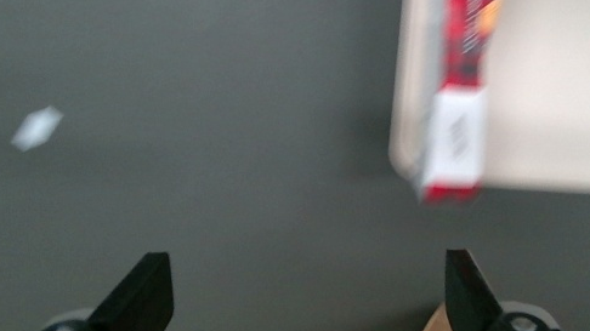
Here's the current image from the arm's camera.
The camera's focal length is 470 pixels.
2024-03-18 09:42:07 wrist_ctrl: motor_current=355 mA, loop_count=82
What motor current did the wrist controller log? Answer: The logged motor current was 355 mA.
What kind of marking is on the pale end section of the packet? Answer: Blurred dark printing
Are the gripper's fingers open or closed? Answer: The fingers are spread wide open.
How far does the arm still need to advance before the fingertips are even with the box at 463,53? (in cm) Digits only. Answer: 20.7
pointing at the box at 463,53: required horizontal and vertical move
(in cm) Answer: 10.7 right / 5.7 up
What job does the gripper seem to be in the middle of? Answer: It seems to be working around a packaged item at a tray, perhaps to pick it up or just after placing it.
